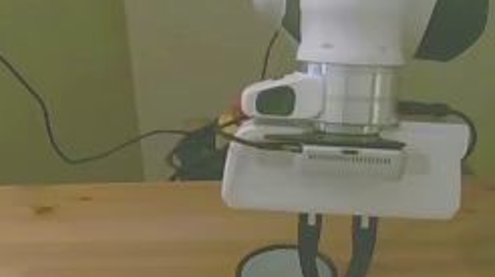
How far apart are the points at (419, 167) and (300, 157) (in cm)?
9.7
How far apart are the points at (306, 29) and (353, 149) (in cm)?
10.3
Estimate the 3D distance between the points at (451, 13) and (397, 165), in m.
0.14
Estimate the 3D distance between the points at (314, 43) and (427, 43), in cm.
12.9
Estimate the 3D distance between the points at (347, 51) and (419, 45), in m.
0.12
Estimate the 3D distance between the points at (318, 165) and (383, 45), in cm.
10.8
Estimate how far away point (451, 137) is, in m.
0.64
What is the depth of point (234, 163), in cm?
64.9
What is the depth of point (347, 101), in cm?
60.8
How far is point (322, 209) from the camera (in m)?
0.66
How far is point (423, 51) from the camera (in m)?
0.70
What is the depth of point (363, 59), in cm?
60.0
